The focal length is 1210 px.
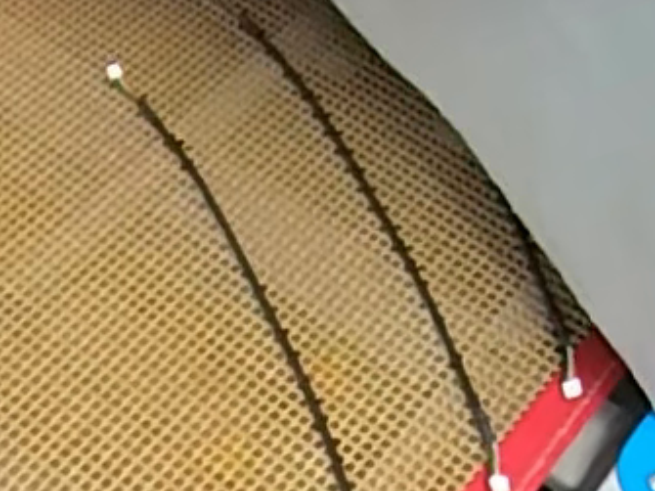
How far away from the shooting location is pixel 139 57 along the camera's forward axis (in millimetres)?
551

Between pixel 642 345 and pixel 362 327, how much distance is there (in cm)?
11.7

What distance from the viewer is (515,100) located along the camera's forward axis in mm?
434

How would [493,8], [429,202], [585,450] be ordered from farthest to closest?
[429,202] > [585,450] > [493,8]

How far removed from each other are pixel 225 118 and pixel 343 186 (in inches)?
2.44

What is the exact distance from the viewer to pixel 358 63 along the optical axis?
0.54 meters

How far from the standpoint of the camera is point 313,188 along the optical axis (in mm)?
511

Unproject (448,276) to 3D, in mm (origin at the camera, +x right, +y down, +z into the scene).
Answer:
(49, 13, 491)

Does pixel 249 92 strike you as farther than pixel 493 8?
Yes

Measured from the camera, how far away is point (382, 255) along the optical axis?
0.49m

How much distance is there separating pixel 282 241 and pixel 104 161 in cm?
9.1

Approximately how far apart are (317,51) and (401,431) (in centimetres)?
19.4

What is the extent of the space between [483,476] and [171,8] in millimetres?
268

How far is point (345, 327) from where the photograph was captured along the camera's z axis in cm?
47.2

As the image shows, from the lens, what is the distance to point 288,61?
56.4cm

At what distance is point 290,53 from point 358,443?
204mm

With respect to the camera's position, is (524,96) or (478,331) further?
(478,331)

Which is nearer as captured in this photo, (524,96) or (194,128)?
(524,96)

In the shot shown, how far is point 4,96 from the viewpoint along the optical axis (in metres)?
0.55

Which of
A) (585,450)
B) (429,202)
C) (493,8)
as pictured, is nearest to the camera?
(493,8)

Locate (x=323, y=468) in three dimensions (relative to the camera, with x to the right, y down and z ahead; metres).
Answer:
(-0.001, 0.081, 0.435)

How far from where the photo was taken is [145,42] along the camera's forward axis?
21.89 inches

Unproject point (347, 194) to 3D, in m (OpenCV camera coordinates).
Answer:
(0.008, -0.021, 0.512)
